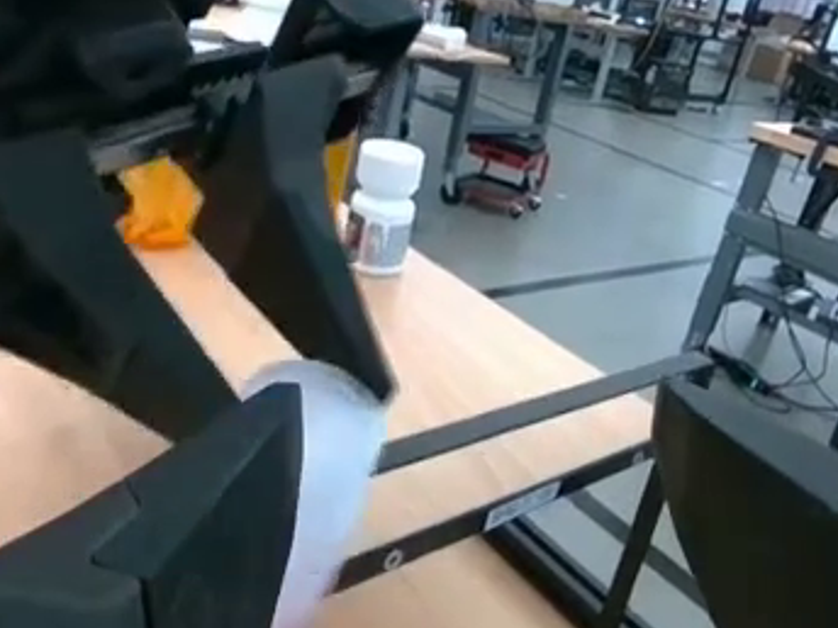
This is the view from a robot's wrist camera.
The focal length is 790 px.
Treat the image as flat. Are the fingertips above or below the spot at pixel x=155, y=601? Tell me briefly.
The fingertips appear above the spot at pixel x=155, y=601 in the image.
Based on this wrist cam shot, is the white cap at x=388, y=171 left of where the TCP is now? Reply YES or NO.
YES
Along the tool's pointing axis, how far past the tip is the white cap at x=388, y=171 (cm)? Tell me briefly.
Roughly 30.5 cm ahead of the tips.
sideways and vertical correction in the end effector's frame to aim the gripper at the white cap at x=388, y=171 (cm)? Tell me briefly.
You'd move 1.7 cm left and 3.8 cm down.
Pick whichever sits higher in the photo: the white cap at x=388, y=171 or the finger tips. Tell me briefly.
The white cap at x=388, y=171 is higher in the photo.
